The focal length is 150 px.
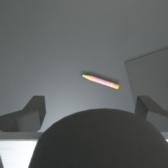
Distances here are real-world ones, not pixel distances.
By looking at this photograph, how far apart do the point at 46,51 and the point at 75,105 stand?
0.445ft

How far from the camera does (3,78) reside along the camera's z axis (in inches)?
12.18

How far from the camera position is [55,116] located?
0.350m

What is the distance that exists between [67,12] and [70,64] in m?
0.096

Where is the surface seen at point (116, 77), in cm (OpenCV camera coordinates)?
(6.8, -1.3, 32.0)

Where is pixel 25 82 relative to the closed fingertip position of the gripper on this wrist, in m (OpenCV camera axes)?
(-0.131, -0.019, 0.196)

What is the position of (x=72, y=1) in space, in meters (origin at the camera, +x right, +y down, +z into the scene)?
(-0.020, -0.145, 0.261)

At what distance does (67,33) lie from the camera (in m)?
0.281

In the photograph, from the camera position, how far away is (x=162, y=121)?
0.312ft

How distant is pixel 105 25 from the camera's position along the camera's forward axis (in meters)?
0.279

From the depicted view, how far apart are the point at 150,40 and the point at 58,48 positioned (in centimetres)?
17.9

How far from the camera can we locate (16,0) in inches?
10.08

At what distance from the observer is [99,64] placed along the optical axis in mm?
307

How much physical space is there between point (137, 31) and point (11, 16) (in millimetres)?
234

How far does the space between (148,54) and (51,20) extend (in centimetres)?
19.7

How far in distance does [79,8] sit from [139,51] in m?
0.142

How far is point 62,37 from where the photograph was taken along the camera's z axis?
0.284m

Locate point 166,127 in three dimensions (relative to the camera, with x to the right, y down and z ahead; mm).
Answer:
(51, 27, 94)

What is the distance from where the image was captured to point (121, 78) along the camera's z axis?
321 mm
